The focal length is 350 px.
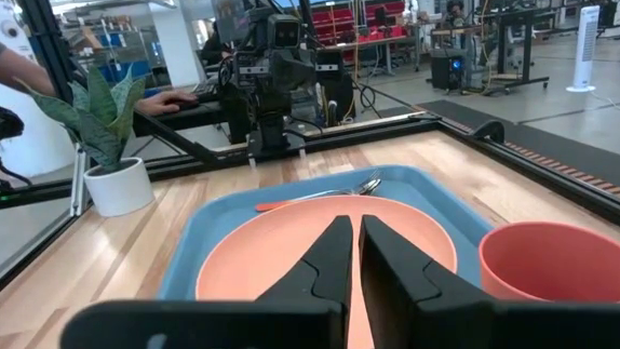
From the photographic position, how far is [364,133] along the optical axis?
79.1 centimetres

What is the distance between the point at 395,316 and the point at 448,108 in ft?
14.68

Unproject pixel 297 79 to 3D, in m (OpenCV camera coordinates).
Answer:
(-0.019, -0.148, 0.547)

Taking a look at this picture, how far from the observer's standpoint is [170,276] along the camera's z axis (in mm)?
383

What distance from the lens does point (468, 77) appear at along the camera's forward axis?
179.69 inches

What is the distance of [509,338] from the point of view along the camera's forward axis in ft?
0.11

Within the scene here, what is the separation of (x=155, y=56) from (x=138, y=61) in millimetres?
212

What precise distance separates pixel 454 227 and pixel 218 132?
0.97 metres

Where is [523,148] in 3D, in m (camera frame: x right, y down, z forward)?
(1.725, -0.209, 2.765)

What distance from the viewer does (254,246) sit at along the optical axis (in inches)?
17.01

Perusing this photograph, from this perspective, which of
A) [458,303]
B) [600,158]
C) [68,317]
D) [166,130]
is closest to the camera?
[458,303]

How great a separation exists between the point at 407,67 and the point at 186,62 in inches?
132.47

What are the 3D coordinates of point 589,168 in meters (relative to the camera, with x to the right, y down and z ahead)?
(1.900, -0.044, 2.304)

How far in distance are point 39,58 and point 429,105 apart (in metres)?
4.30

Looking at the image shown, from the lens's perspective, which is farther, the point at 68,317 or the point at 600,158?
the point at 600,158

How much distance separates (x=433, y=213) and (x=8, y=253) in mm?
631

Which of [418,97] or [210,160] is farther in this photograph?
[418,97]

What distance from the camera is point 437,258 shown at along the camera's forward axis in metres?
0.34

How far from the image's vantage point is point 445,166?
58.8 centimetres

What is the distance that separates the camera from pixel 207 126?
1.22 meters

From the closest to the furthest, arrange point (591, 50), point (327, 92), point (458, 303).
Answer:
point (458, 303), point (327, 92), point (591, 50)

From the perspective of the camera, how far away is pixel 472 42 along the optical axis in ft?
14.55

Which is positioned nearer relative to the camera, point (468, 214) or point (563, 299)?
point (563, 299)
